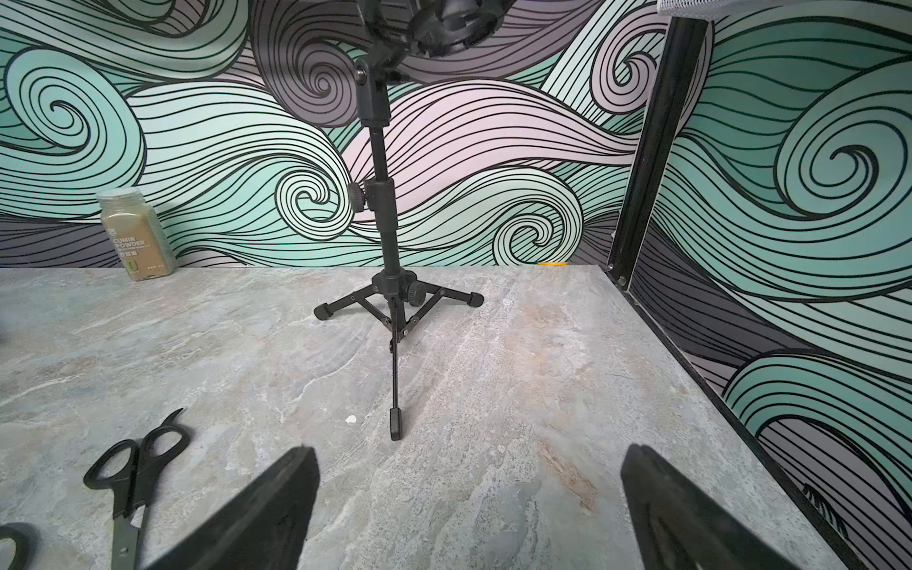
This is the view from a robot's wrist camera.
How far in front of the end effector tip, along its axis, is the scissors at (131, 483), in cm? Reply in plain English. About 7.1cm.
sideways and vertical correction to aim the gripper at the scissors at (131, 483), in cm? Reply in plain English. Shift it 22.4cm left and 12.1cm down.
